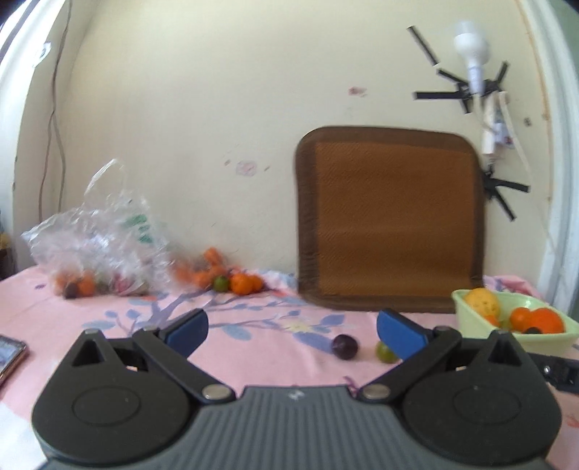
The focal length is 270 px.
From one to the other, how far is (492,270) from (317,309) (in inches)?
16.66

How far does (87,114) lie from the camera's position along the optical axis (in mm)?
454

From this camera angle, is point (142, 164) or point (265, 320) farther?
point (142, 164)

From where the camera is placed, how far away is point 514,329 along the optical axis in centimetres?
29.3

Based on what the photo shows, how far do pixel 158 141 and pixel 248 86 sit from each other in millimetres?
214

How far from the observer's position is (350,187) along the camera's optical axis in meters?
0.463

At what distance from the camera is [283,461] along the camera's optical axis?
3.8 cm

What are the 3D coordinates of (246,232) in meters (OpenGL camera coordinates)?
(-0.092, 0.032, -0.502)

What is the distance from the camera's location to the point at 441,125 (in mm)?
442

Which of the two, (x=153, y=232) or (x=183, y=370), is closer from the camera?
(x=183, y=370)

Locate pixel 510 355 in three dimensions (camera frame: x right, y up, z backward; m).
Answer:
(0.076, -0.038, -0.067)

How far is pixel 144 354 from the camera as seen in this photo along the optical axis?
0.074 metres

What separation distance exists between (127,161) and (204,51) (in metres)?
0.286

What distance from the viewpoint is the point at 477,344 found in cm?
7.9

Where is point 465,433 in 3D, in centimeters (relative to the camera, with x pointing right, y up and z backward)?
(3.6, -3.9, -3.9)

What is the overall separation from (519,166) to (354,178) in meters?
0.422

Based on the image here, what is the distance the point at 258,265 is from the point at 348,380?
1.072 ft

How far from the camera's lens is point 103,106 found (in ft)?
1.481

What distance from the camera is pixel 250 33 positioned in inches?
16.58

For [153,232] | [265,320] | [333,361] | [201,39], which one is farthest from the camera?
[201,39]

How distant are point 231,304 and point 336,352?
0.183m

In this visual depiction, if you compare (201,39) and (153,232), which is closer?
(153,232)

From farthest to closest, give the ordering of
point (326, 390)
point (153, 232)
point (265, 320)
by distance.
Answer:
point (153, 232)
point (265, 320)
point (326, 390)
